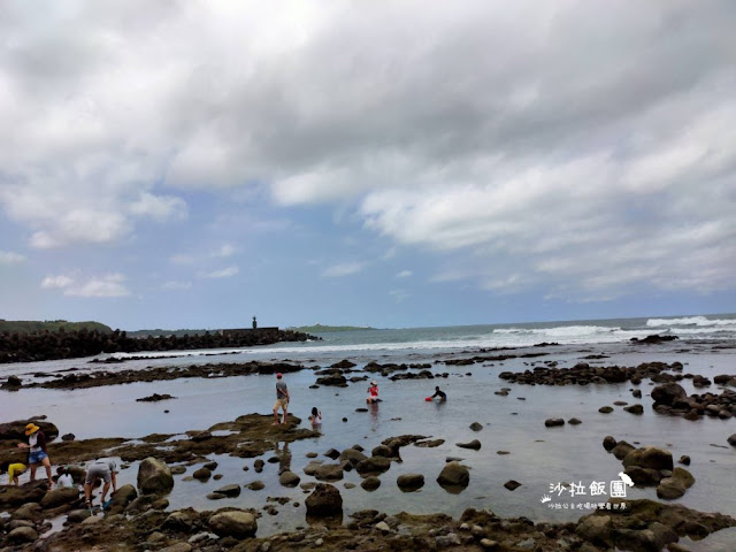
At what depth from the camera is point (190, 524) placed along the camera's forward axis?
28.9 ft

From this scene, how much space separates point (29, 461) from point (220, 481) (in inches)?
231

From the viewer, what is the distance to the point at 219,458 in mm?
14141

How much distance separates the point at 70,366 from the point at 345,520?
63499 millimetres

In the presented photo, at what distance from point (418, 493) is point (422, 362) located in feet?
121

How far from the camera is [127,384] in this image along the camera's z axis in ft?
128

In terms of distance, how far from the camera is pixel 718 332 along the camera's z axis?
2655 inches

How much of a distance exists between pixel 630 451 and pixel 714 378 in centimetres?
1675

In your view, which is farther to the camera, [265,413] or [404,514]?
[265,413]

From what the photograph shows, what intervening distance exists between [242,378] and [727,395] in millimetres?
32811

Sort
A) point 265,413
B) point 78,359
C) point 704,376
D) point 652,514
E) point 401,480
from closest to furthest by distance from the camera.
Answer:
point 652,514 → point 401,480 → point 265,413 → point 704,376 → point 78,359

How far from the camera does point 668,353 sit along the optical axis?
4312 centimetres

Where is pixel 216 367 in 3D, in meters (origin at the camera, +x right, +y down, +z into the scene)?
(-16.18, 9.78, 50.34)

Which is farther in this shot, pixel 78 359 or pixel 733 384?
pixel 78 359

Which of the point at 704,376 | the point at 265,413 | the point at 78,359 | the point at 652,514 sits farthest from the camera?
the point at 78,359

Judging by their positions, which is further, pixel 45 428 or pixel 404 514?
pixel 45 428

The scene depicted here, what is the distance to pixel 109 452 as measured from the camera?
15.5 metres

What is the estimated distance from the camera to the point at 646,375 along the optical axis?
91.5 feet

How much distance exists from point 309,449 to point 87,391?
92.0 feet

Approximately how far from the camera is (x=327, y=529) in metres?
8.35

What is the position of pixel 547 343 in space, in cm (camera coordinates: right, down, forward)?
(2551, 954, 6669)

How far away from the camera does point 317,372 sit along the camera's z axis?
41.6 meters

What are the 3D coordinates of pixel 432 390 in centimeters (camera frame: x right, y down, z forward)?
(375, 660, 2716)
